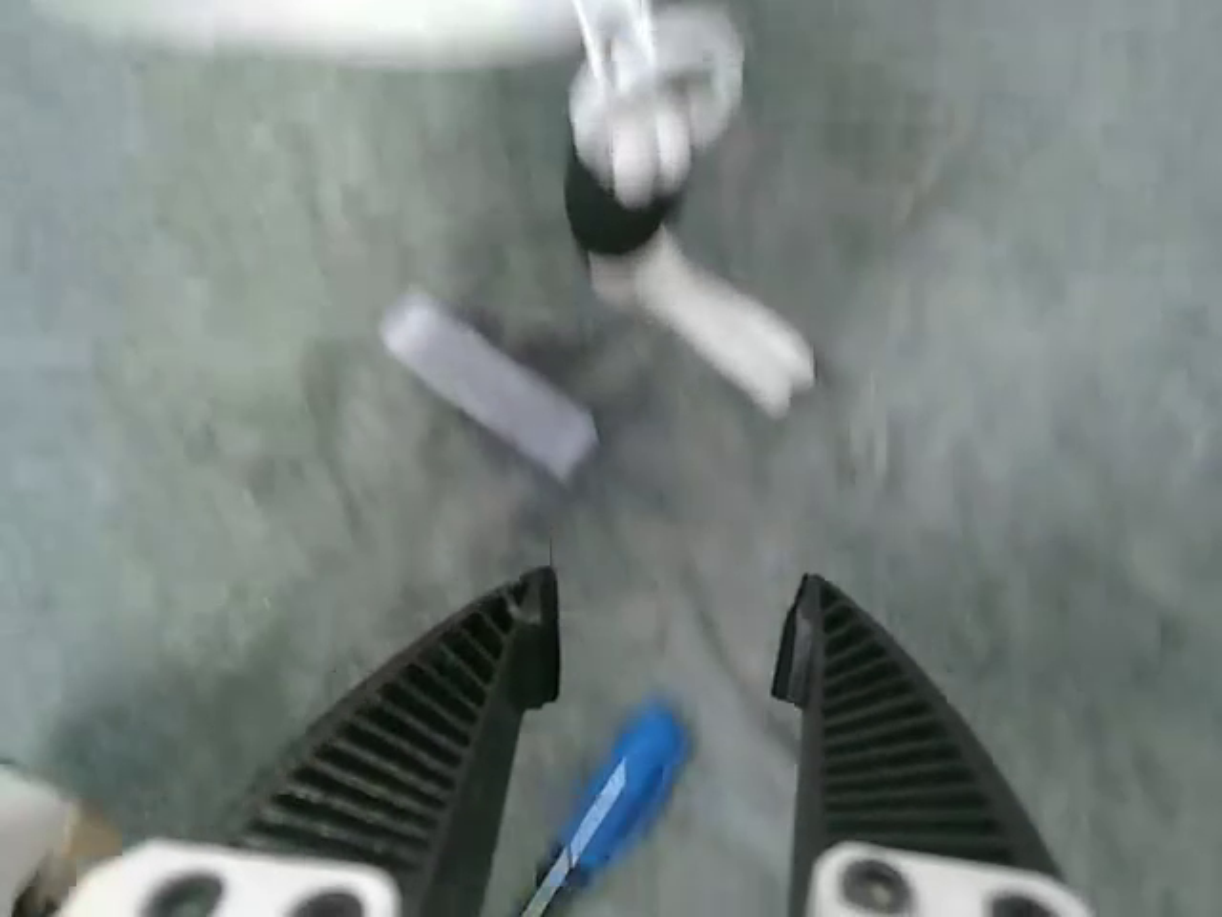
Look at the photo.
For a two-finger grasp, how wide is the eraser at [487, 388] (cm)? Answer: 1.9 cm.
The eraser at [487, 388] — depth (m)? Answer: 0.220 m.
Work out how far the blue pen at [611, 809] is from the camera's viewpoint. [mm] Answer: 203 mm.
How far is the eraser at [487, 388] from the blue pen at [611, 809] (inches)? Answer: 4.2 in.
